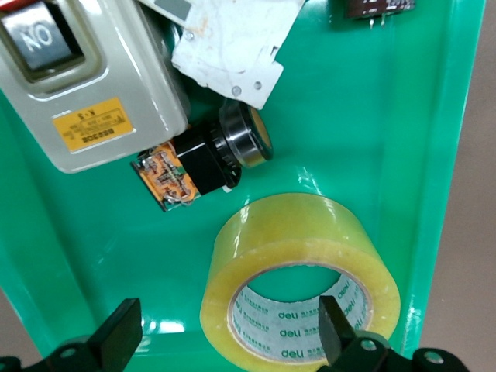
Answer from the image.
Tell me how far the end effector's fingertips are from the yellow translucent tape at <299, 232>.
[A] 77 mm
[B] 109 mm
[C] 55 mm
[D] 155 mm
[C]
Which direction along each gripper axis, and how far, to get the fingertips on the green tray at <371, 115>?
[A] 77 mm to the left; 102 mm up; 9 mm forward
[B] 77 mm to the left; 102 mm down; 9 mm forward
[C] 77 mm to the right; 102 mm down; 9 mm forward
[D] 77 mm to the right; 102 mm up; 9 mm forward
[D]
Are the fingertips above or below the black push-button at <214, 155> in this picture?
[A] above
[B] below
[B]
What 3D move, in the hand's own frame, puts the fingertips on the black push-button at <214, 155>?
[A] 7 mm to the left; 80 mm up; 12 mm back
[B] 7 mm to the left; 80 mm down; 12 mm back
[A]
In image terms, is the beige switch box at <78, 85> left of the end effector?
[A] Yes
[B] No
[A]
